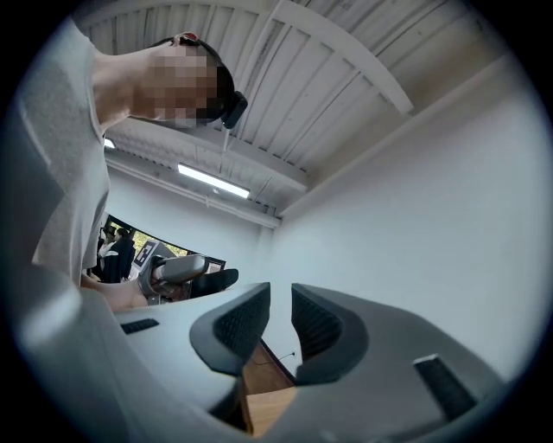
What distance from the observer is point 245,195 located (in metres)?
1.98

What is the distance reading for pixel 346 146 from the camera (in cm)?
140.3

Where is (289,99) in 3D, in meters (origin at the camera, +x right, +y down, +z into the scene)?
(0.130, -1.304, 1.123)

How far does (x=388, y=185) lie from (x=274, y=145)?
60.07 inches

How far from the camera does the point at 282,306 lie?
5.928 ft

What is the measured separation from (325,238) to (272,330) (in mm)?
1756

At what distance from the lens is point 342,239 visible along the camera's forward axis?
1310 mm

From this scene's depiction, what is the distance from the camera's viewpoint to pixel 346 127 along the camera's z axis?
4.109ft

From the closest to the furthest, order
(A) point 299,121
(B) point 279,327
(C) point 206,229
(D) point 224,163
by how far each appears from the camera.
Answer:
(A) point 299,121, (B) point 279,327, (D) point 224,163, (C) point 206,229

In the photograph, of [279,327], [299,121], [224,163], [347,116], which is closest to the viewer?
[347,116]

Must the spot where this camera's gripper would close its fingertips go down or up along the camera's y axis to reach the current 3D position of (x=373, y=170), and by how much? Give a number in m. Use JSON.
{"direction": "up", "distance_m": 0.557}

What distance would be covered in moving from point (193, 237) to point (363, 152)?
351.1 cm

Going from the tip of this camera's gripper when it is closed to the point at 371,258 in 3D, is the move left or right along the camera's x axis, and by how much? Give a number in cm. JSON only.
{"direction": "right", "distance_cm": 80.1}

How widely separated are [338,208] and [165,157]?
3555 millimetres

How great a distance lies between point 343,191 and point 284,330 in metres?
2.06

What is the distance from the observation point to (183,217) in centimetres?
273.2

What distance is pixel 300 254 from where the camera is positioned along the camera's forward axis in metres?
1.93

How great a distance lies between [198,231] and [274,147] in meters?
2.52

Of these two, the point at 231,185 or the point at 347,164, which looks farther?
the point at 231,185

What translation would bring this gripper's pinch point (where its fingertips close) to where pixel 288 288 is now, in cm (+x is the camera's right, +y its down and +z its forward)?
(16.6, 102.9, 178.4)

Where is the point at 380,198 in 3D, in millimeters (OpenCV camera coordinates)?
(941, -190, 1005)

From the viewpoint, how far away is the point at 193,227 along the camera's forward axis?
2.79m

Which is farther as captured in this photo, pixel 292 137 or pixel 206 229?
pixel 206 229

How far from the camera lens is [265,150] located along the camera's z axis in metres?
1.84

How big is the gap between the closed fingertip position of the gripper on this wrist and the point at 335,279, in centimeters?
137.8

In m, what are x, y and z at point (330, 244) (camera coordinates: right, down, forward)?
(0.616, 0.294, 1.450)

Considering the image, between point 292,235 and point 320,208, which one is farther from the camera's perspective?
point 292,235
